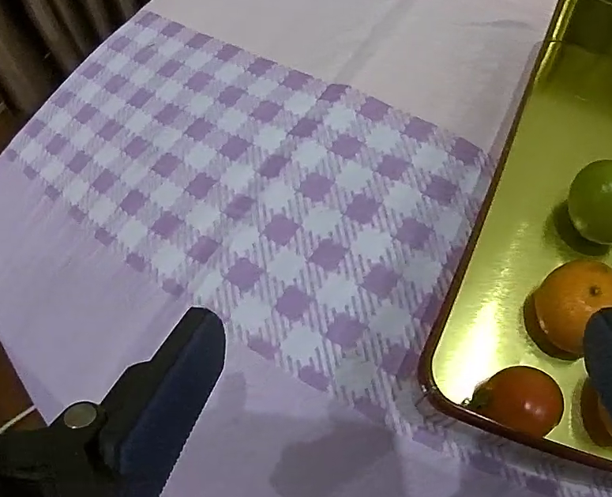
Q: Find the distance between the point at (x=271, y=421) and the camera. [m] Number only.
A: 0.190
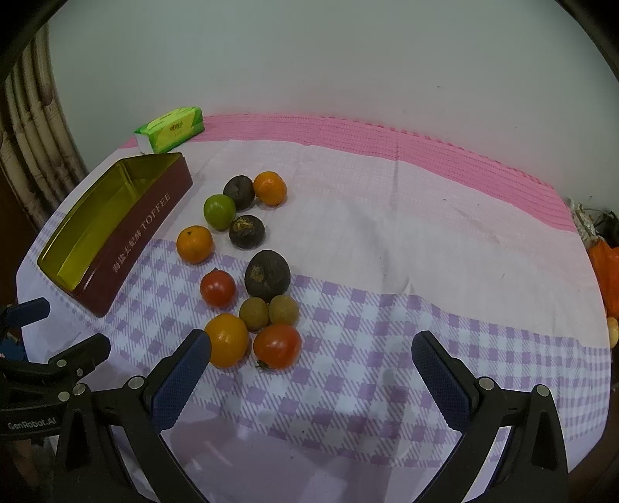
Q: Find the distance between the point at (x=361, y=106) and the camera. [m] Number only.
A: 0.406
